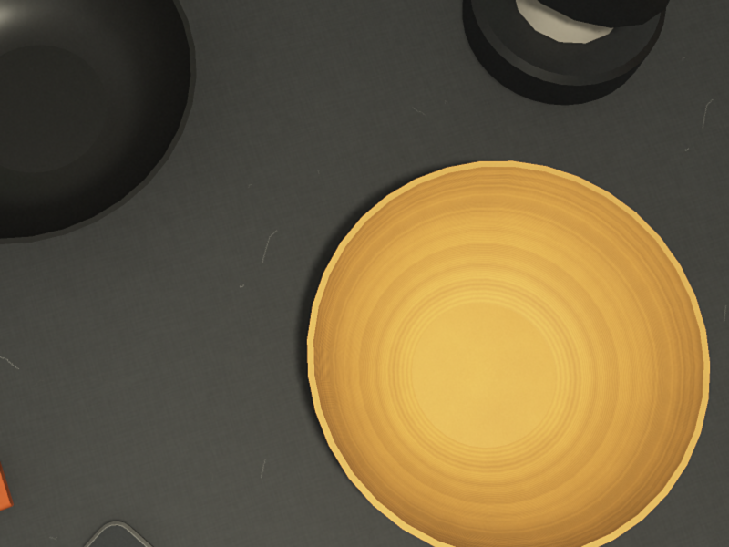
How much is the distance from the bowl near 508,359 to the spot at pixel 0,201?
approx. 29.1 cm
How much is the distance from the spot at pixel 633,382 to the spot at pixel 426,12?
approx. 25.2 cm
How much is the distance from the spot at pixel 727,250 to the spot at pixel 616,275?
approx. 9.1 cm
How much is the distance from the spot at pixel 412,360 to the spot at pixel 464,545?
approx. 11.4 cm
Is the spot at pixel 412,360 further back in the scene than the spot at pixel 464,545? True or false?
true
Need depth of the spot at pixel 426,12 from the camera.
approx. 60.5 cm
